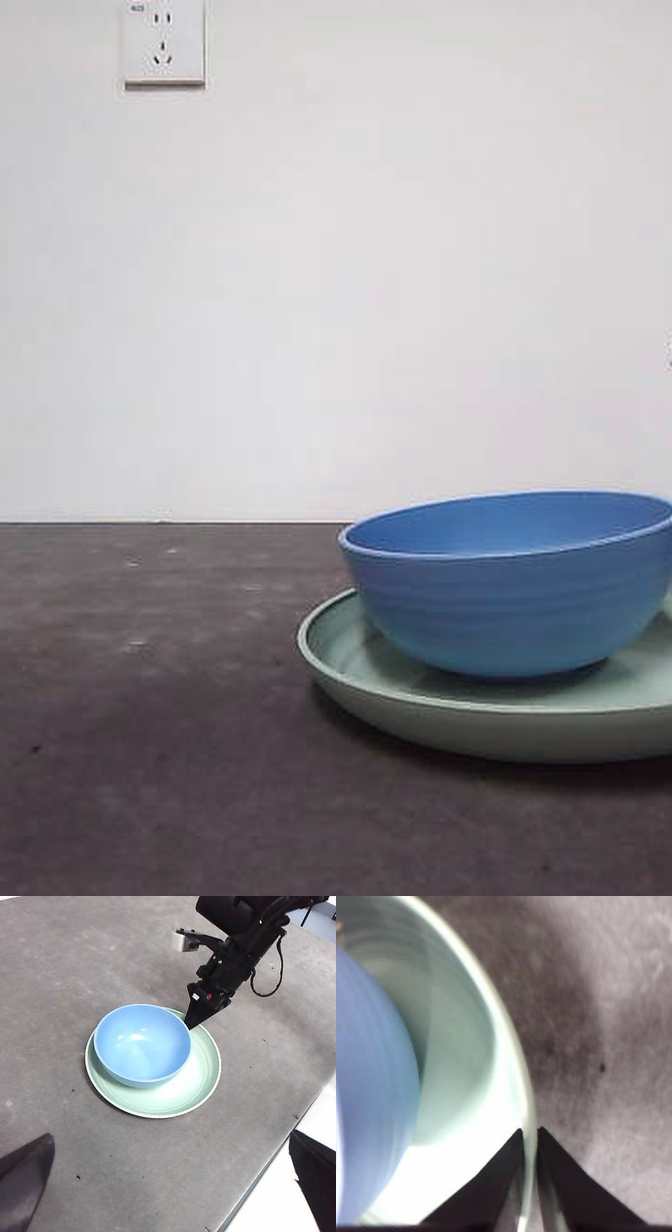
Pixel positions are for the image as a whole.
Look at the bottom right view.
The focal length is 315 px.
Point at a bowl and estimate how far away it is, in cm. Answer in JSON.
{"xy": [348, 1078], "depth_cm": 12.3}
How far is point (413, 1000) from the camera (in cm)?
17.2
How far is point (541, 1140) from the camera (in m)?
0.108
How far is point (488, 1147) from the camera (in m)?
0.161
